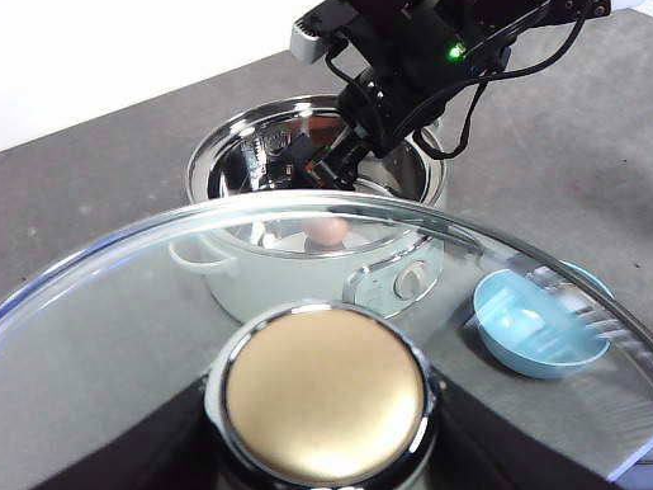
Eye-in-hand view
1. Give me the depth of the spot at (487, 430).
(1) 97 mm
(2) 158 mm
1
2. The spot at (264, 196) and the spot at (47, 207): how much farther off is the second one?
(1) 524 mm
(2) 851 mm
1
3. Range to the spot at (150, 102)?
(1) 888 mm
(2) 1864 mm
1
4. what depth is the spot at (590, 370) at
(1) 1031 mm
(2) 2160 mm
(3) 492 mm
3
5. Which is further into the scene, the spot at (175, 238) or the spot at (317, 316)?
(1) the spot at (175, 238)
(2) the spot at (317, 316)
1
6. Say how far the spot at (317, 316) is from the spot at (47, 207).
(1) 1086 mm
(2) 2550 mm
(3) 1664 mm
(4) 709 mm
4
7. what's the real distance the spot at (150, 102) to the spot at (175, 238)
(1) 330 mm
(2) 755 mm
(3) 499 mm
2
